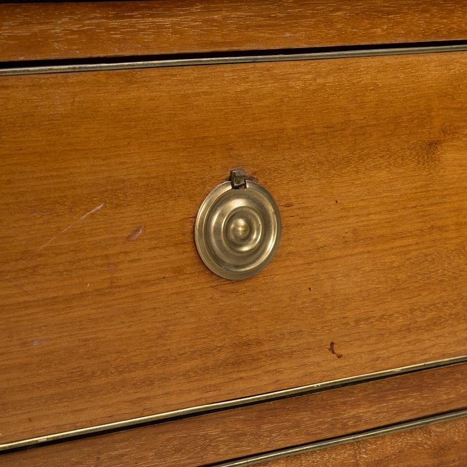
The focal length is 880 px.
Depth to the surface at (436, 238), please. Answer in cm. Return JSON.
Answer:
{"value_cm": 46.4}
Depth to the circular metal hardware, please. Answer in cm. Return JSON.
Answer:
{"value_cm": 42.6}
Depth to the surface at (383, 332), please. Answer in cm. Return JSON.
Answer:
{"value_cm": 46.3}
